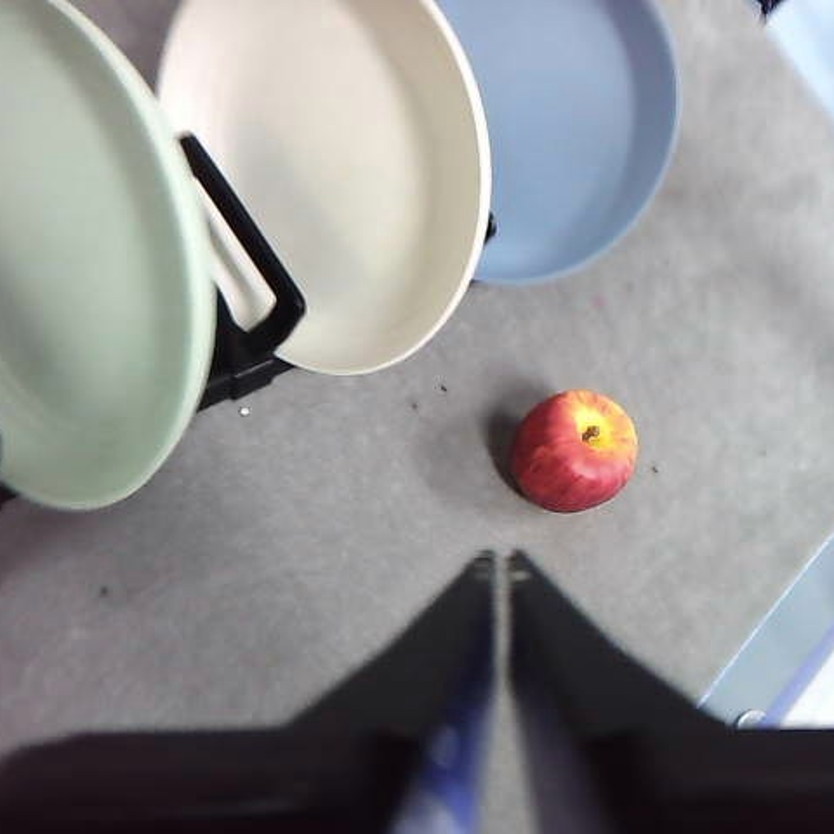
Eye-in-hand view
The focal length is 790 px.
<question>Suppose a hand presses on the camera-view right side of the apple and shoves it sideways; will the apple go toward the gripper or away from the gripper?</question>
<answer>toward the gripper</answer>
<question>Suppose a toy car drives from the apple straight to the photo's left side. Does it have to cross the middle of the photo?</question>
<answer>yes</answer>
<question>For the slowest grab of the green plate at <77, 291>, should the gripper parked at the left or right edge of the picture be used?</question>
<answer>right</answer>
